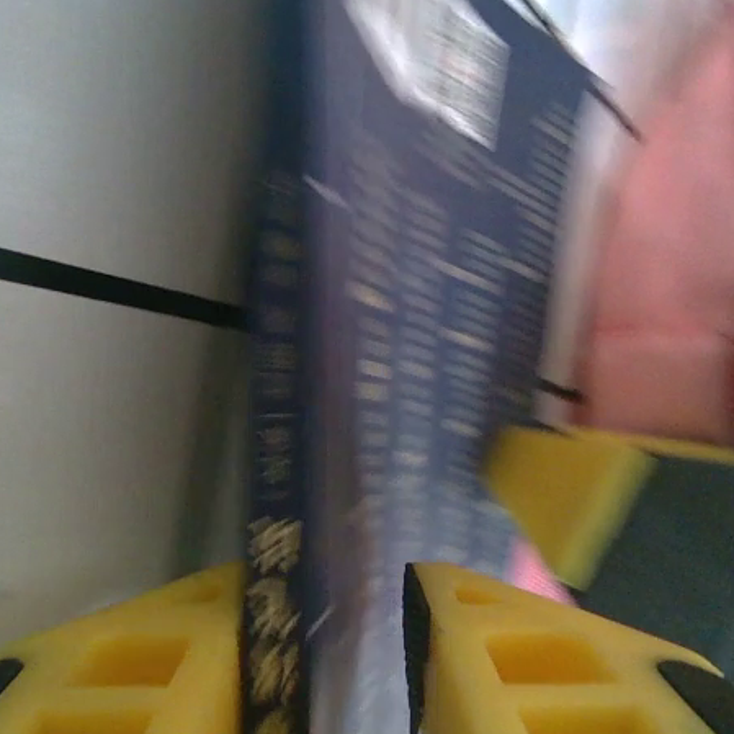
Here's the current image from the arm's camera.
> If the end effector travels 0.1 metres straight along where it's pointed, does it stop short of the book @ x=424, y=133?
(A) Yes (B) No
(B) No
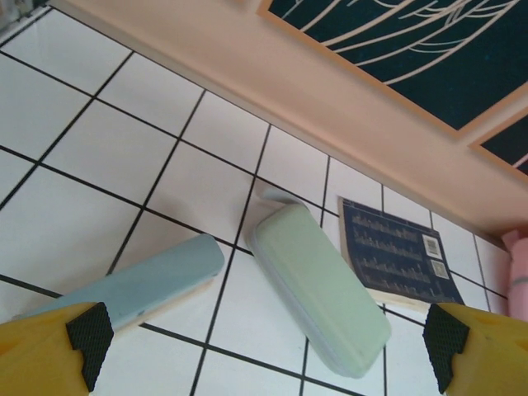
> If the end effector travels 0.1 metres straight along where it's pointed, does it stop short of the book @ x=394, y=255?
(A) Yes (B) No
(A) Yes
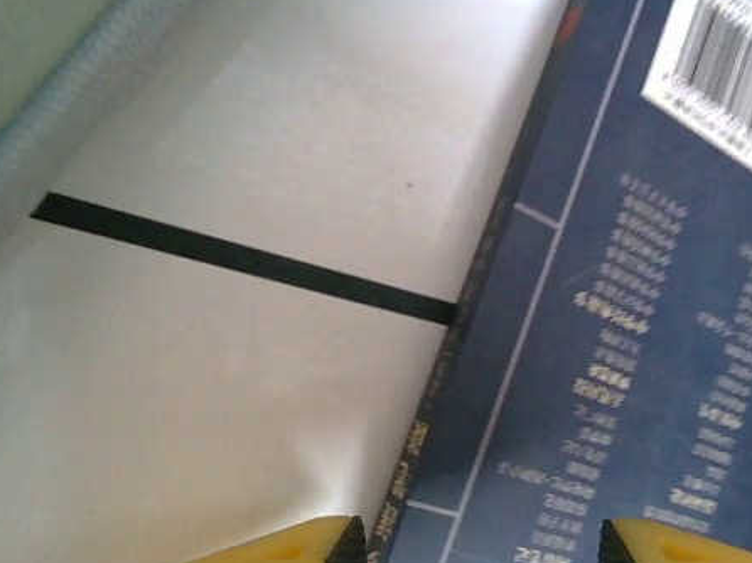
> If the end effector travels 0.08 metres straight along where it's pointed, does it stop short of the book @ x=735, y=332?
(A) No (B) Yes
(A) No
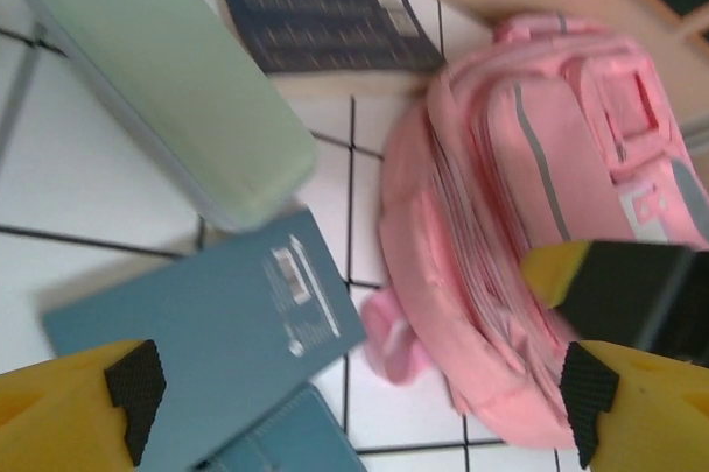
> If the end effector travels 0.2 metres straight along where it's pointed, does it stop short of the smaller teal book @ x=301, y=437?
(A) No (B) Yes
(A) No
